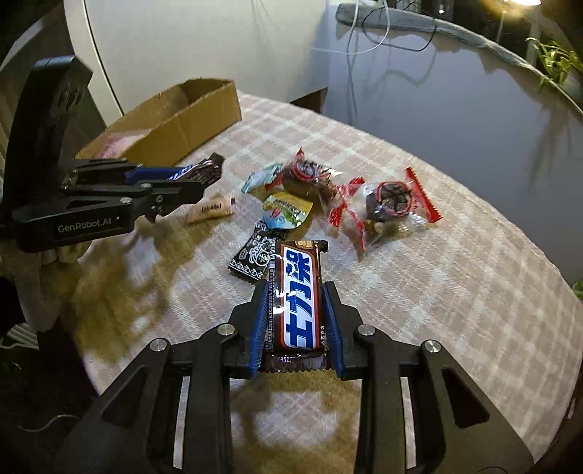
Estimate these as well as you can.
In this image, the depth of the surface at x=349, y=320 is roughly 0.08 m.
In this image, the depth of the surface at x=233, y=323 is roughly 0.08 m.
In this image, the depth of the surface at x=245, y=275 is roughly 0.17 m.
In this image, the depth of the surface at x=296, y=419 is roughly 0.10 m.
